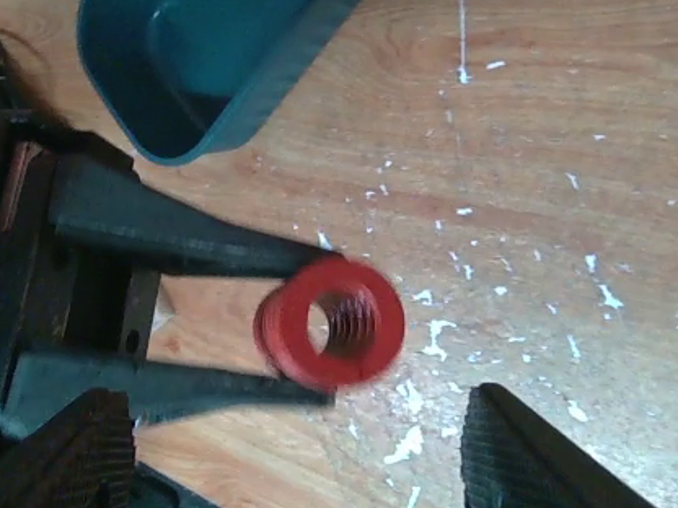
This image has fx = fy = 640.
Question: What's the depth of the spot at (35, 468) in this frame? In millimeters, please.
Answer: Around 68mm.

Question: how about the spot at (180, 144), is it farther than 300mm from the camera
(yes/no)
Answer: Yes

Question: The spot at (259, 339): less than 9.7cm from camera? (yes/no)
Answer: No

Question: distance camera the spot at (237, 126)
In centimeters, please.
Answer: The camera is 39.6cm from the spot at (237, 126).

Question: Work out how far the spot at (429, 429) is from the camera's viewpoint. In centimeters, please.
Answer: Looks like 40.8cm.

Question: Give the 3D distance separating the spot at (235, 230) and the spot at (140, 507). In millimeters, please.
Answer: It comes to 478mm.

